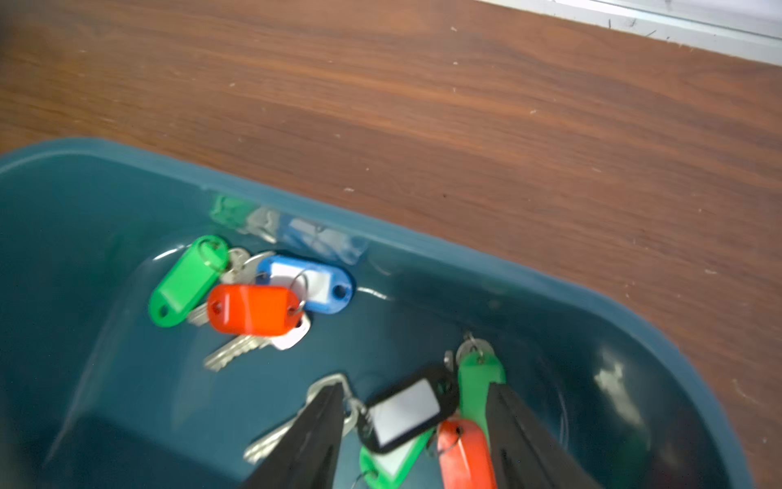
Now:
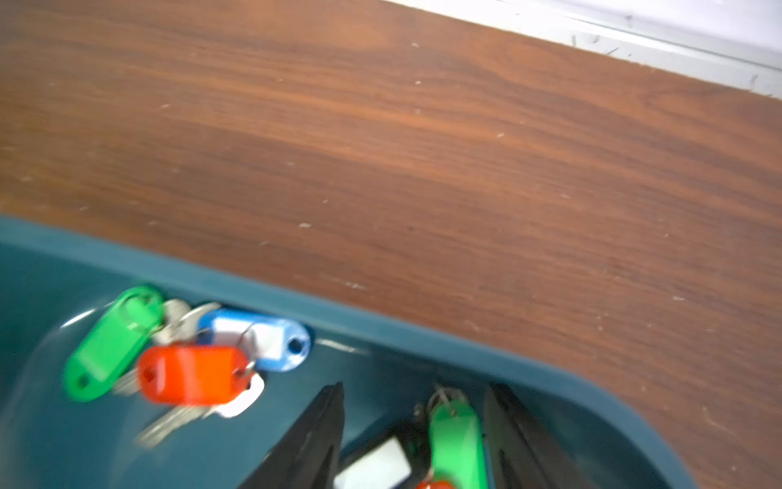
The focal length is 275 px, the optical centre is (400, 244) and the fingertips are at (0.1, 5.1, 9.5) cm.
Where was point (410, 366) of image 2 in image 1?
[442, 317]
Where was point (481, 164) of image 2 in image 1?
[513, 139]
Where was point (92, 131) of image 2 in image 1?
[173, 106]
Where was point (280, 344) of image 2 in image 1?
[326, 289]
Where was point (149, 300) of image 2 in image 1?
[218, 246]
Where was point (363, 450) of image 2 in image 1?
[396, 387]
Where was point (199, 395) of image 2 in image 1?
[257, 328]
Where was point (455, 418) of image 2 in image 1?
[482, 366]
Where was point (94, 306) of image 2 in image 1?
[173, 249]
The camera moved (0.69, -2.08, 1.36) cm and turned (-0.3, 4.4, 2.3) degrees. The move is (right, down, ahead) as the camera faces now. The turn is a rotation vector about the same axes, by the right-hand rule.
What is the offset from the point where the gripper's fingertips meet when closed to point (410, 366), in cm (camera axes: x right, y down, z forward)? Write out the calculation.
Match in image 1: (442, 317)
Lens distortion: small
Corrected for the turn = (442, 317) rotated by (0.3, -4.4, -2.3) degrees = (423, 314)
Shift in y = 314 − 366 = -52 px
Pixels from centre = 314 − 244 = 70 px
Depth = (focal length × move down − pixels from centre × move ahead) ÷ shift = (275 × (-2.08) − 70 × 1.36) ÷ (-52) = (-572 − 95.2) ÷ (-52) = -667.2 ÷ (-52) = 12.8 cm
Right of the camera ≈ 0.5 cm
Down from the camera ≈ 5.3 cm
Offset = (right, down, depth) − fingertips = (0.5, 5.3, 12.8) − (0.1, 5.1, 9.5) = (0.4, 0.2, 3.3) cm
Between the fingers? no
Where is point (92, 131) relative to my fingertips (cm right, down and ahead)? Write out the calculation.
Match in image 1: (173, 106)
Lens distortion: small
Corrected for the turn = (173, 106) rotated by (0.3, -4.4, -2.3) degrees = (128, 105)
Shift in x = 128 − 92 = 36 px
Pixels from centre = 128 − 400 = -272 px
Depth = (focal length × move right − pixels from centre × move ahead) ÷ shift = (275 × 0.69 − (-272) × 1.36) ÷ 36 = (189.75 − (-369.92)) ÷ 36 = 559.67 ÷ 36 = 15.5 cm
Right of the camera ≈ -17.4 cm
Down from the camera ≈ -6.0 cm
Offset = (right, down, depth) − fingertips = (-17.4, -6.0, 15.5) − (0.1, 5.1, 9.5) = (-17.5, -11.1, 6.0) cm
Between the fingers? no
